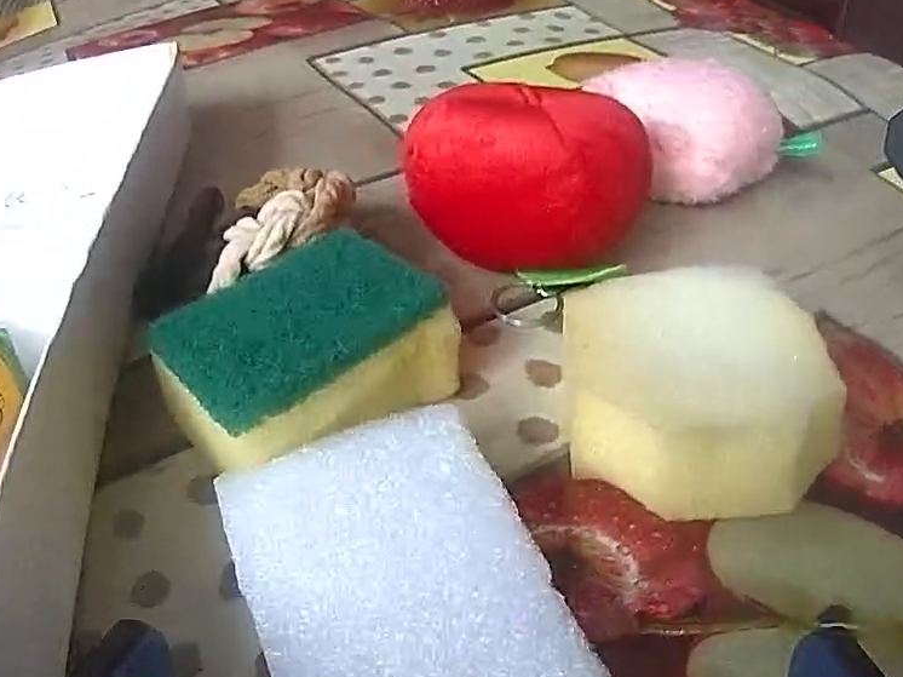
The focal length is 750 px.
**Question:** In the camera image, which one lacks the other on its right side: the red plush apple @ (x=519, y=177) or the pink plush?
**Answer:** The pink plush

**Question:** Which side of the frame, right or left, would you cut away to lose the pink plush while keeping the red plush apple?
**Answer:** Right

